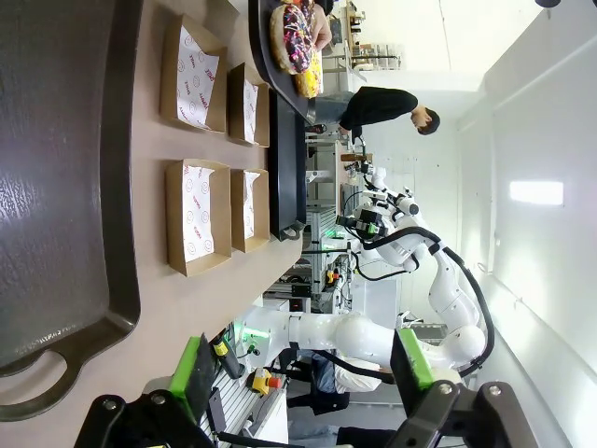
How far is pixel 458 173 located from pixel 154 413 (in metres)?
5.119

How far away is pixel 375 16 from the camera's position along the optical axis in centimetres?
409.7

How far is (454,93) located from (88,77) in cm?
452.8

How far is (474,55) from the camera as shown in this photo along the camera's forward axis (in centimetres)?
380.0

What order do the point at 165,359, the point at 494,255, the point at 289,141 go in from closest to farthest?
the point at 165,359
the point at 289,141
the point at 494,255

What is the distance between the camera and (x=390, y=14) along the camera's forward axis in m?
4.040

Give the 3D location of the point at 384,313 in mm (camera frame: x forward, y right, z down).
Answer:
(2774, 743, 722)

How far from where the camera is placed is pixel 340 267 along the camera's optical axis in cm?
289.1

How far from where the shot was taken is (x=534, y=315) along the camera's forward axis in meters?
2.473

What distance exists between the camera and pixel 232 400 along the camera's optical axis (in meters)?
0.898

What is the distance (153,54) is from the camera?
346 millimetres

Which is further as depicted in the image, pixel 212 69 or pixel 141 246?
pixel 212 69

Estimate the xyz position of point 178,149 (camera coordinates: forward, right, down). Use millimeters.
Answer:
(417, -157, -104)

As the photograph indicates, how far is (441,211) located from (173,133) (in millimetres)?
4849

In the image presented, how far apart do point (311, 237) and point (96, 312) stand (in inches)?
90.82

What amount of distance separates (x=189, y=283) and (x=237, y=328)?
53.1 cm

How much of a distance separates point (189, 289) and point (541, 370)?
120.43 inches

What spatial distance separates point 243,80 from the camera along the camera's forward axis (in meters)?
0.541

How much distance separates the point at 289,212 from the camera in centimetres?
94.0

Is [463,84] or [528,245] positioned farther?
[463,84]

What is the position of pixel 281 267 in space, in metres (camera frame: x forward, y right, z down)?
(0.878, -0.044, 0.101)

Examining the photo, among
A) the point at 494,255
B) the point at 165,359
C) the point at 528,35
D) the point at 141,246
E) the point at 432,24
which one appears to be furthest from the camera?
the point at 432,24

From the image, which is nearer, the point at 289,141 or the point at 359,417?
the point at 289,141
